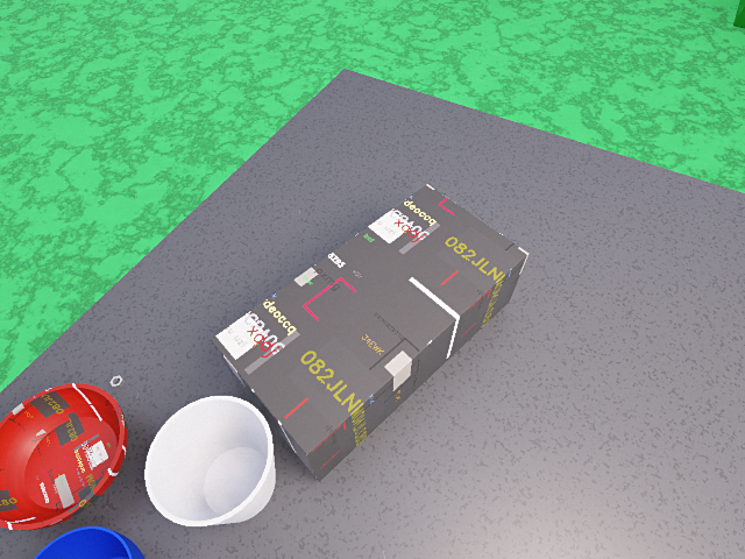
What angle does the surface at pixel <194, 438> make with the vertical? ~10 deg
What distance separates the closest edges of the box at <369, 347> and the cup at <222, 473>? ~0.5 centimeters
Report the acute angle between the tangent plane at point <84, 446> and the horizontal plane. ~0 deg
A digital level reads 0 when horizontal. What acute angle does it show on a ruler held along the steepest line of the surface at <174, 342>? ~0 deg
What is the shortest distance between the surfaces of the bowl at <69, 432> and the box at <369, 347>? ~8.7 centimeters
